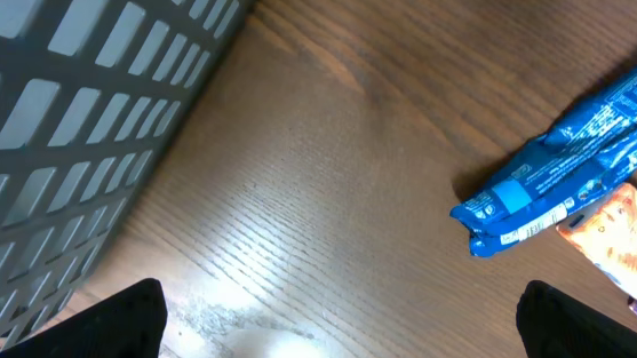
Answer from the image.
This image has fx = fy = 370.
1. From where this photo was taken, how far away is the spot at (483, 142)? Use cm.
27.3 centimeters
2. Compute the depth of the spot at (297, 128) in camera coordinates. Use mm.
284 millimeters
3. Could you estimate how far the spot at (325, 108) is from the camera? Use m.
0.281 meters
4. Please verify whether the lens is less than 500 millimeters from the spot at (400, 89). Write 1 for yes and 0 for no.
1
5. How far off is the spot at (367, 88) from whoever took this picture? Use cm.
27.7 centimeters
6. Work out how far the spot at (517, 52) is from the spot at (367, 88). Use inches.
4.5 inches
